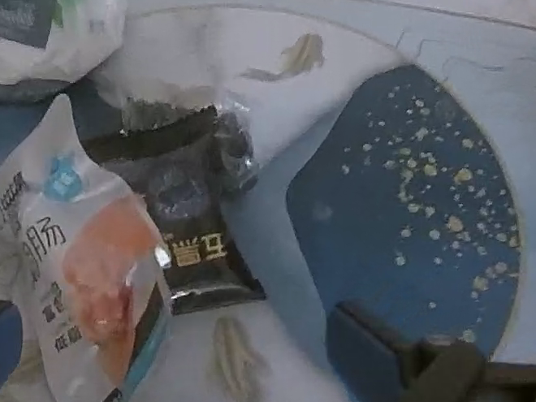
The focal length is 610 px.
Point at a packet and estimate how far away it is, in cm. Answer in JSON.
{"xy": [170, 166], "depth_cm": 20.3}
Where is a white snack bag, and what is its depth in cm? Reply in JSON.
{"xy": [16, 27], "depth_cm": 27.8}
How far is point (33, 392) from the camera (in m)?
0.192
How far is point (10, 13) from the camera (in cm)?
27.8
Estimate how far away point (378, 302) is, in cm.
21.0
